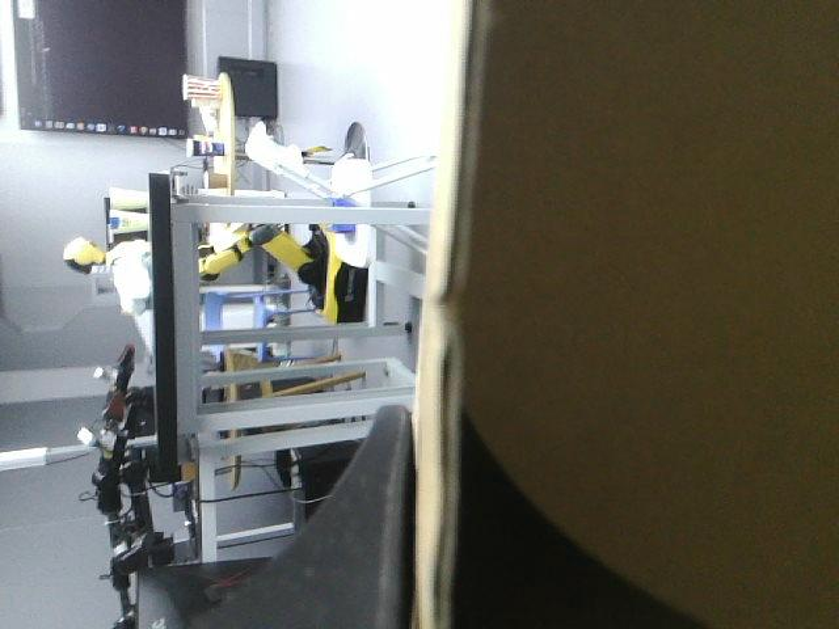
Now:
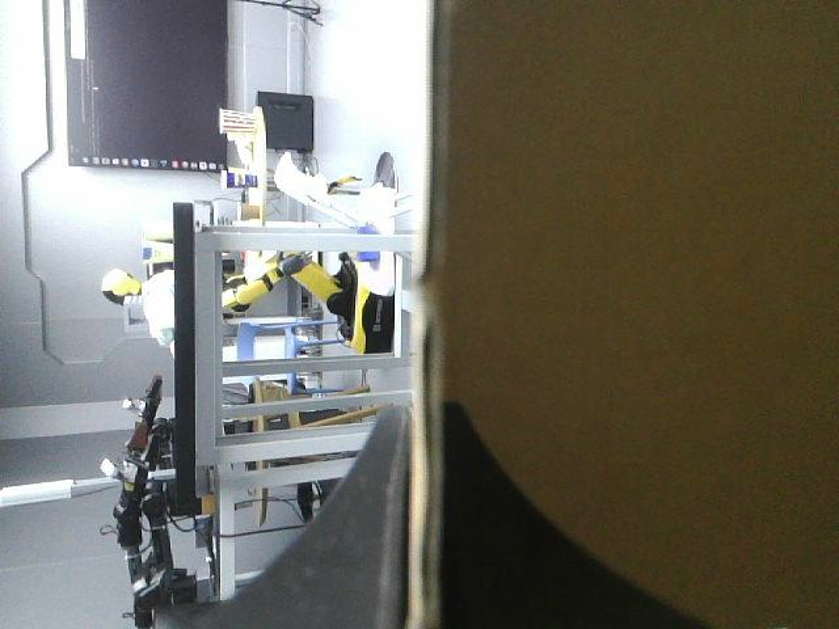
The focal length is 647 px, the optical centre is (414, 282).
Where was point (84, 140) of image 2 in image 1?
[36, 103]
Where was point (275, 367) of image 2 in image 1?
[246, 336]
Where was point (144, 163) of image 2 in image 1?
[101, 128]
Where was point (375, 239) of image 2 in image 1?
[352, 211]
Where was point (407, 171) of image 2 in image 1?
[379, 141]
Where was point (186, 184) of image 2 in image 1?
[146, 150]
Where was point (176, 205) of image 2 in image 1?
[152, 176]
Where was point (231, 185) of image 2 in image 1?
[197, 153]
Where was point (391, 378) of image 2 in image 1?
[363, 346]
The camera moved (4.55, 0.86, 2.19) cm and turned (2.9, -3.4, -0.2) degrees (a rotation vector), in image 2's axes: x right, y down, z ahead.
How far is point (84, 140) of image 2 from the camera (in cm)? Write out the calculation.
Match in image 1: (36, 103)
Lens distortion: small
Without the rotation = (36, 103) rotated by (-2.9, 3.4, 0.2) degrees = (91, 142)
Parallax in x = 91 - 84 = 7 px, too small to triangulate
Depth ~ 468.8 cm
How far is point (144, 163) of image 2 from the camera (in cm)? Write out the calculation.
Match in image 1: (101, 128)
Lens distortion: small
Without the rotation = (101, 128) rotated by (-2.9, 3.4, 0.2) degrees = (151, 165)
Parallax in x = 151 - 144 = 7 px, too small to triangulate
Depth ~ 479.3 cm
